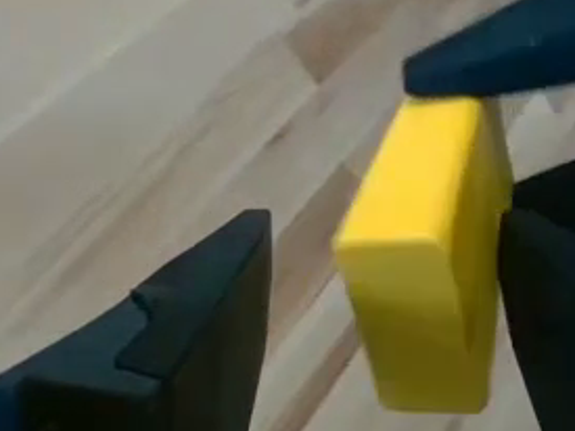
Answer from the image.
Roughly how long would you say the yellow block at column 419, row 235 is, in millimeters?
~50 mm
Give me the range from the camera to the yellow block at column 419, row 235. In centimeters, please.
~8.3 cm
